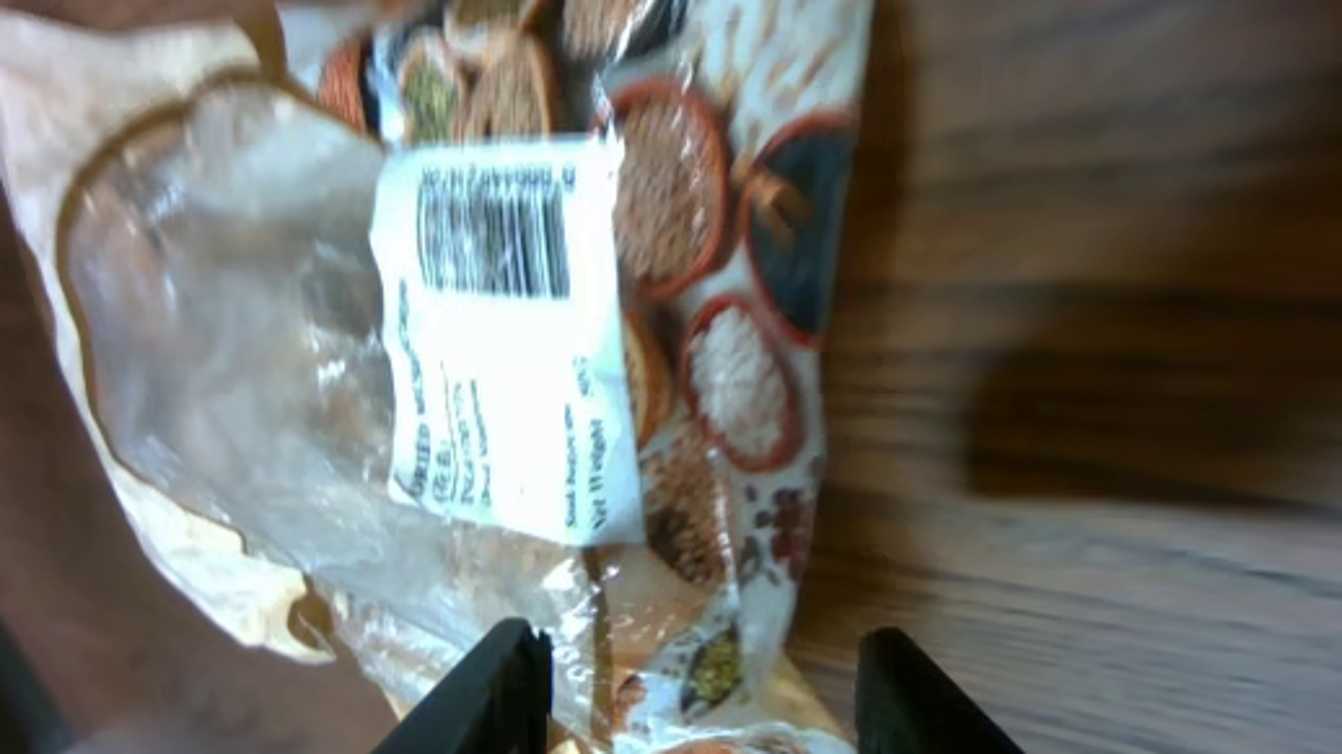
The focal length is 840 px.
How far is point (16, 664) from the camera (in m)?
0.487
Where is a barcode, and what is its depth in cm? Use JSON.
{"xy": [490, 216], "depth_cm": 10.1}
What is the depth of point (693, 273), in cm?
9.5
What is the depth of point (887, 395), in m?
0.108
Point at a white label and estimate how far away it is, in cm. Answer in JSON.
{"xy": [514, 444], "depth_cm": 10.9}
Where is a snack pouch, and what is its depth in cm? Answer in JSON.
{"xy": [428, 229], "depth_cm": 10.6}
